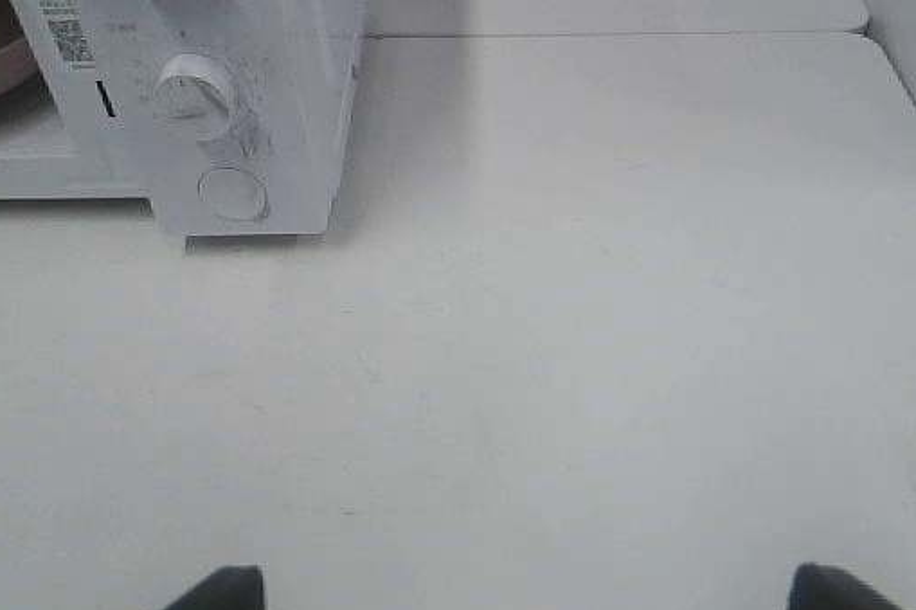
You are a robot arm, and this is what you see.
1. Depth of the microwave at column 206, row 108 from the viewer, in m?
0.429 m
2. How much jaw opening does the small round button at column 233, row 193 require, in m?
0.034 m
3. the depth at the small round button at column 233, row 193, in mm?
488 mm
